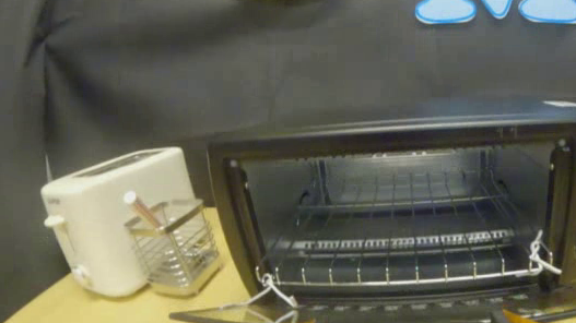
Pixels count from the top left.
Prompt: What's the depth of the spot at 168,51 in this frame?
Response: The spot at 168,51 sits about 28.0 in away.

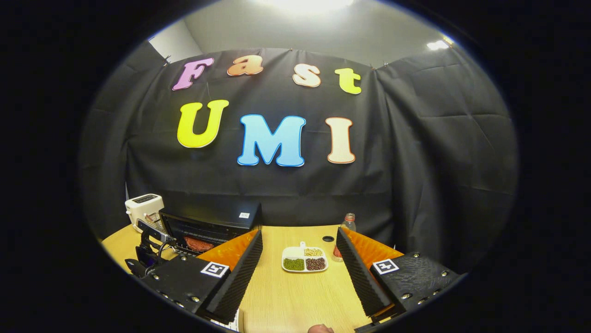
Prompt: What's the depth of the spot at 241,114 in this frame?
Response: The spot at 241,114 sits about 27.4 in away.

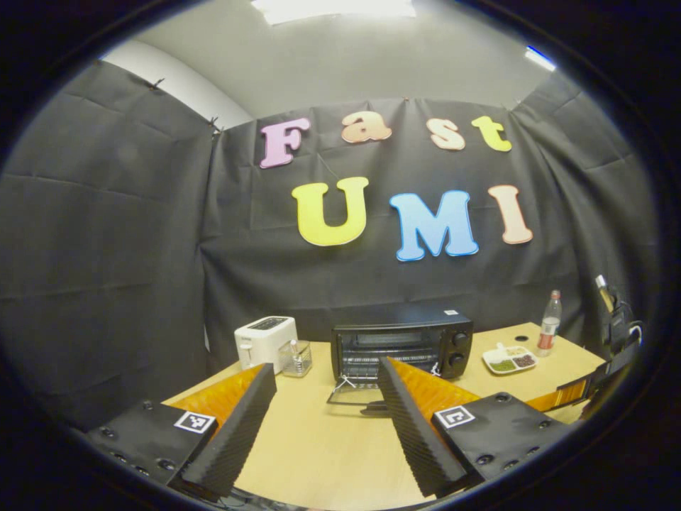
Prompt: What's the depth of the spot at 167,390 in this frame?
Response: The spot at 167,390 sits about 23.2 in away.

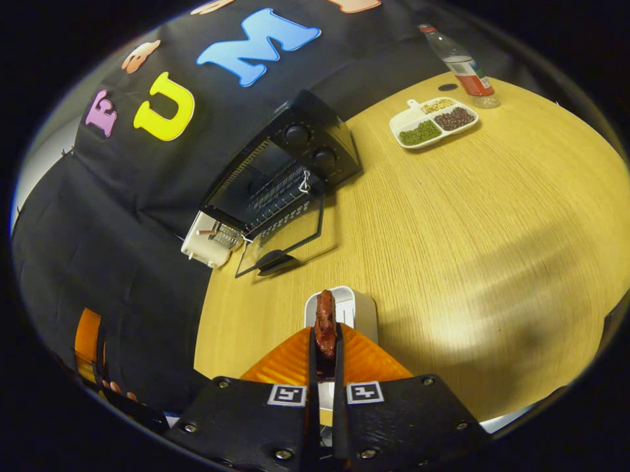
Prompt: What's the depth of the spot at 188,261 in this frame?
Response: The spot at 188,261 sits about 42.1 in away.

